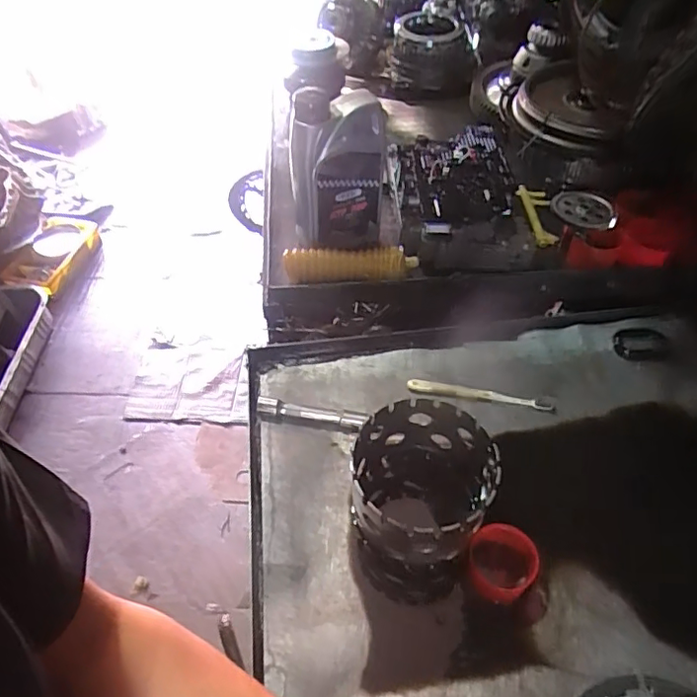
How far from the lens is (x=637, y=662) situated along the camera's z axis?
52.7cm

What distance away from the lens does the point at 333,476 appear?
0.649 m

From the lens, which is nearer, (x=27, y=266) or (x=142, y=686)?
(x=142, y=686)

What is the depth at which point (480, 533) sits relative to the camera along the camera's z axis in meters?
0.581

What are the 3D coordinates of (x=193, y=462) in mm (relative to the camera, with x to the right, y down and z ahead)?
(-450, 330, 1621)

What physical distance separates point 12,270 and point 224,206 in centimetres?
90.1

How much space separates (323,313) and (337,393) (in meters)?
0.118

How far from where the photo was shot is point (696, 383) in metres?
0.728

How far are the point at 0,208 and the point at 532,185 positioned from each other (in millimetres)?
2081

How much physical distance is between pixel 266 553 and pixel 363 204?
480mm

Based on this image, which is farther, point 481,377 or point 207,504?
point 207,504

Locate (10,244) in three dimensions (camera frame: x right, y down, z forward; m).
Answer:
(-1.379, -0.425, 2.282)

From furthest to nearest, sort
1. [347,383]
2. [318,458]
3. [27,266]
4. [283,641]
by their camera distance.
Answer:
1. [27,266]
2. [347,383]
3. [318,458]
4. [283,641]

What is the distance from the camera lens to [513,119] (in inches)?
35.39

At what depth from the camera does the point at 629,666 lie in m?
0.525

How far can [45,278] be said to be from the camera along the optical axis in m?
2.300

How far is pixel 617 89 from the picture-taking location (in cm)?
78.2

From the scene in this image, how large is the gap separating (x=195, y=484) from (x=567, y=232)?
3.935ft

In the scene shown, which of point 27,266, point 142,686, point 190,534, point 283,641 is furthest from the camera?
point 27,266

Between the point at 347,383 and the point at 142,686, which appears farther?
the point at 347,383

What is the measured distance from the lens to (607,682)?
518 mm

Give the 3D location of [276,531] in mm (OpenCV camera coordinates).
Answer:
(-78, 200, 611)

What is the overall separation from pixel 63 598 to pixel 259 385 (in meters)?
0.434
